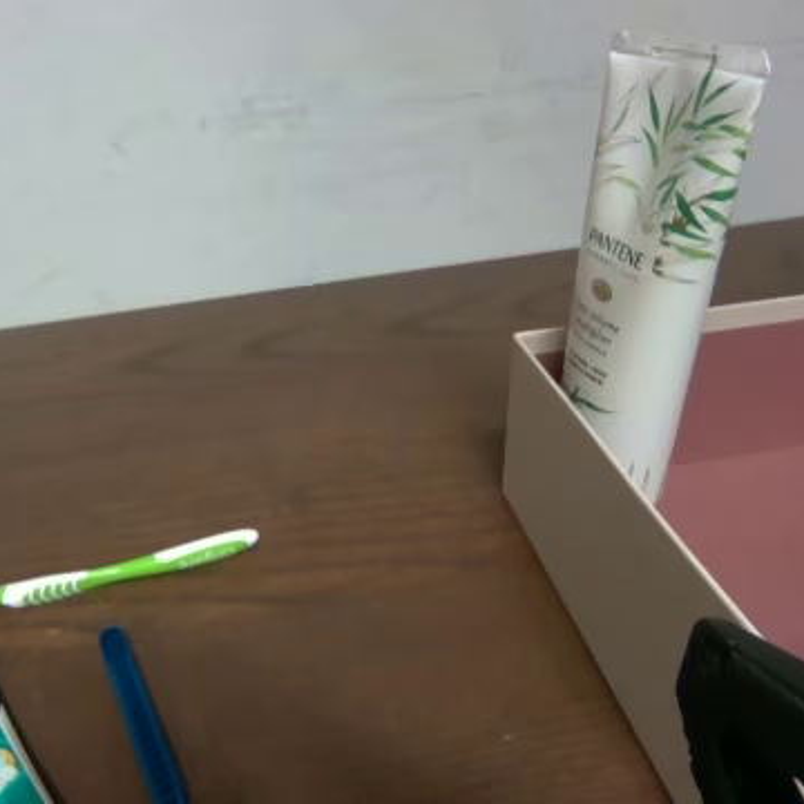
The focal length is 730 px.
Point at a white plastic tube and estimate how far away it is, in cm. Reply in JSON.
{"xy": [682, 85], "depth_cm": 22.8}
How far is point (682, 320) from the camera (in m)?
0.258
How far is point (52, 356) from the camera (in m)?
0.545
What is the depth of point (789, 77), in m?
0.601
